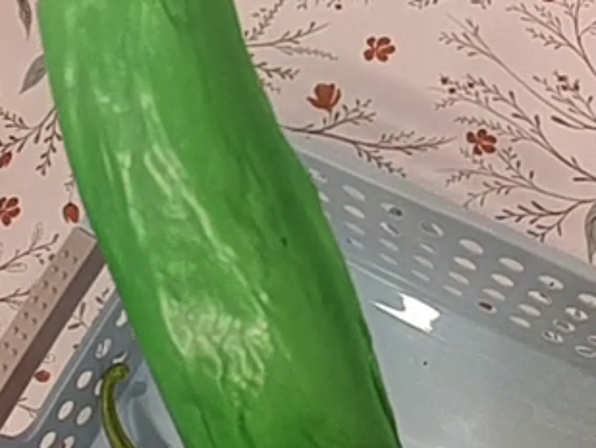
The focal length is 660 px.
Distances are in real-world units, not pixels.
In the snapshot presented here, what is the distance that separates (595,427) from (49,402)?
0.216m

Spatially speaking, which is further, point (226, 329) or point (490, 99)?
point (490, 99)

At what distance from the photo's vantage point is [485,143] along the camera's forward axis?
0.305 meters

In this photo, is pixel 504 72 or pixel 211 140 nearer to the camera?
pixel 211 140

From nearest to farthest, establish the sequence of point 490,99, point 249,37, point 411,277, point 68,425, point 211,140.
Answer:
point 211,140 → point 68,425 → point 411,277 → point 490,99 → point 249,37

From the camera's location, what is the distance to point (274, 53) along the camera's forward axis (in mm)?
339

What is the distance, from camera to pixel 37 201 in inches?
12.64

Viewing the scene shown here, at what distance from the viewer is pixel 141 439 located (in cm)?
26.7

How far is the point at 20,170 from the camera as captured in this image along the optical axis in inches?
12.98

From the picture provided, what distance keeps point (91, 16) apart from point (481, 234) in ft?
0.509

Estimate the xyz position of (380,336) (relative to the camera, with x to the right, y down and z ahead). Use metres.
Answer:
(0.035, 0.048, 0.274)

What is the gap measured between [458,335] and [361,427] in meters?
0.194

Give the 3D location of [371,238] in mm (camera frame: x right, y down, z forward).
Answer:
(29, 6, 257)

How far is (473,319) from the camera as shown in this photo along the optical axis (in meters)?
0.269

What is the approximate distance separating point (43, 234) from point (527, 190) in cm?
23.6

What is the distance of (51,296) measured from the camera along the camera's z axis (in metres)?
0.211

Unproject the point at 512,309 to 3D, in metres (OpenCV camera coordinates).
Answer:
(0.082, 0.034, 0.243)

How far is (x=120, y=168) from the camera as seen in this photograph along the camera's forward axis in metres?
0.083

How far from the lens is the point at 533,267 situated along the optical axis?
205 mm

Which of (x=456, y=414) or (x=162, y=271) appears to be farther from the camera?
(x=456, y=414)

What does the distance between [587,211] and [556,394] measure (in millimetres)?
88

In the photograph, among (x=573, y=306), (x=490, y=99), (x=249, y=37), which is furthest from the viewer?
(x=249, y=37)

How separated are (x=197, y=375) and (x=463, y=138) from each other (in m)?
0.249
